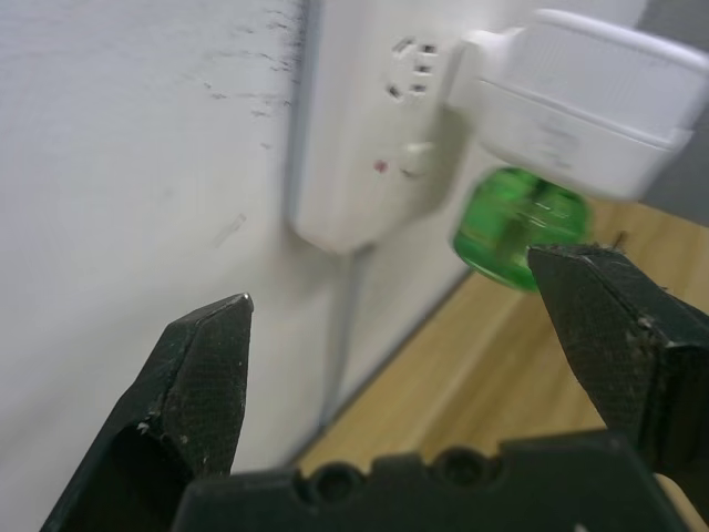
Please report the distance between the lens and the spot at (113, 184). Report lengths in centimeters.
I'd estimate 10.1 centimeters.
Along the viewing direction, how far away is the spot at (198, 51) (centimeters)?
The depth is 10.3 centimeters.
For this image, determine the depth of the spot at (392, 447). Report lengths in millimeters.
Maybe 275 millimeters.
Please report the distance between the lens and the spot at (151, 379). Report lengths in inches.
Roughly 2.8 inches from the viewpoint.
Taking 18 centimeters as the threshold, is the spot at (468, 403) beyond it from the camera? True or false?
True
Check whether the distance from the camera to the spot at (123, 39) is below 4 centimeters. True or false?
False
